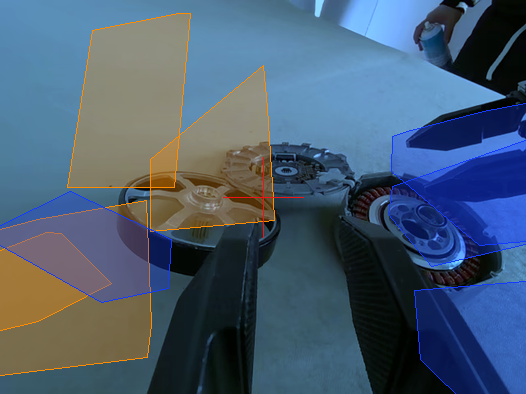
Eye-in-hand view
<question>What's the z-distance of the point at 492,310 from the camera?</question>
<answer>0.186 metres.</answer>
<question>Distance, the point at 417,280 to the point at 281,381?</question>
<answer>0.098 metres.</answer>
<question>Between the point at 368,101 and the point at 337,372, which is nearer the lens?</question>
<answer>The point at 337,372.</answer>
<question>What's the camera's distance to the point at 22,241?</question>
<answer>0.168 metres.</answer>
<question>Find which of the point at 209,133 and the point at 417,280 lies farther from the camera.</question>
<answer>The point at 209,133.</answer>
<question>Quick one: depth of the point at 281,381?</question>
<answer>0.139 metres.</answer>
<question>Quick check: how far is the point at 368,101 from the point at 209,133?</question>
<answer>0.209 metres.</answer>
